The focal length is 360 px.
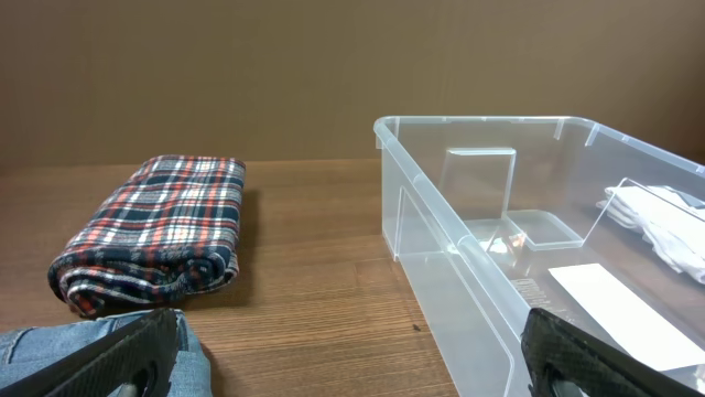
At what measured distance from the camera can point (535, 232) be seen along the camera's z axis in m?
0.452

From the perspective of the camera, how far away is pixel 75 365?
0.064 m

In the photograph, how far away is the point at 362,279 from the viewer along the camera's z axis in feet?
1.198

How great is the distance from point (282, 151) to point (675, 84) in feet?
2.446

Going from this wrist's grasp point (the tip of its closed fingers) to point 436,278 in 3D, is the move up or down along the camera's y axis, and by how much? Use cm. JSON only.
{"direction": "down", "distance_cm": 2.6}

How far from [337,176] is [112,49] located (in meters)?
0.360

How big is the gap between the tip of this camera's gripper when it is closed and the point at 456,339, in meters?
0.181

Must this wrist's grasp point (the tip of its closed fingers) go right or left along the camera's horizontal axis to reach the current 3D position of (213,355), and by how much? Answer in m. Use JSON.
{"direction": "left", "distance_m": 0.109}

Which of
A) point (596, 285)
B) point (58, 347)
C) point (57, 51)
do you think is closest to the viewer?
point (58, 347)

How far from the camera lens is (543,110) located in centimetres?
65.2

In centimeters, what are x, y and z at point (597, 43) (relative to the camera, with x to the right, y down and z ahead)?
(41.5, -26.6, 60.3)

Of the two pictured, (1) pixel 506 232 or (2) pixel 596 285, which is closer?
(2) pixel 596 285

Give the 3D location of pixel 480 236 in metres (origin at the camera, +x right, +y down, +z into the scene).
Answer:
(0.155, 0.045, 0.436)

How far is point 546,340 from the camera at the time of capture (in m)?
0.084

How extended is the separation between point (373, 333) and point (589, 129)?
1.134 feet

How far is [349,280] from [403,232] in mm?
74

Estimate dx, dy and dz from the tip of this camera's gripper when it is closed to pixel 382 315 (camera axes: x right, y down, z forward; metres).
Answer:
(0.027, 0.072, 0.229)

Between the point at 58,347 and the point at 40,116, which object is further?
the point at 40,116

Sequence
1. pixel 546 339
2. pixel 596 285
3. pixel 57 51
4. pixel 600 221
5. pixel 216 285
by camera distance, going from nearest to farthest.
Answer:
pixel 546 339, pixel 216 285, pixel 596 285, pixel 600 221, pixel 57 51

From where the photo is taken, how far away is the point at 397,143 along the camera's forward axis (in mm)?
325

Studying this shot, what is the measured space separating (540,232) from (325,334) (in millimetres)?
309

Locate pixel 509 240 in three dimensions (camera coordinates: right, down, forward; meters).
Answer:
(0.189, 0.050, 0.432)

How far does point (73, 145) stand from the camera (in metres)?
0.543

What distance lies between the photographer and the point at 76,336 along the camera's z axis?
0.703ft

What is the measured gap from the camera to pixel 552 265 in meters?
0.395

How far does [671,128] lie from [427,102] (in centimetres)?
53.5

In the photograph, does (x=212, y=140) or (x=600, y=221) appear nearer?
(x=600, y=221)
